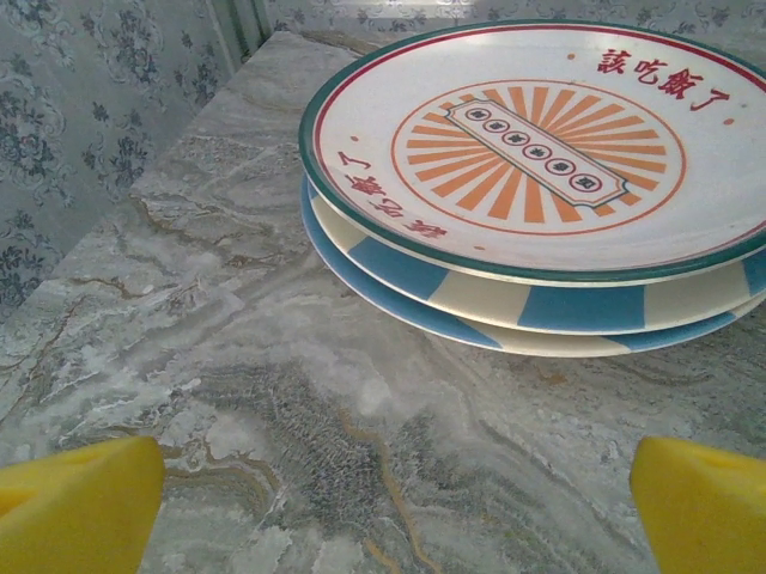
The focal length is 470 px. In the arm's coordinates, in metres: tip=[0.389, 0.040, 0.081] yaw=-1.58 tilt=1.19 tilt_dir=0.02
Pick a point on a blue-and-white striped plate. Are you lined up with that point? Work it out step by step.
Blue-and-white striped plate: pixel (469, 331)
Spot straight below the gripper: (412, 547)
Offset right in the image ≈ 0.022 m
Offset up in the image ≈ 0.051 m
Image right, in the arm's axes = (cos(yaw), sin(yaw)) = (cos(-1.58), sin(-1.58)) = (-0.009, -1.000)
Image up, in the arm's axes = (-sin(yaw), cos(yaw)) = (1.000, -0.009)
Move = offset right · image right + offset up · image up = 0.022 · (-0.009, -1.000) + 0.051 · (1.000, -0.009) = (0.051, -0.022) m
New position = tip + move = (0.389, 0.040) + (0.051, -0.022) = (0.440, 0.018) m
Length of the move = √(0.051² + (-0.022)²) = 0.056 m
Lined up (within 0.02 m)? 0.056 ≥ 0.02, so no
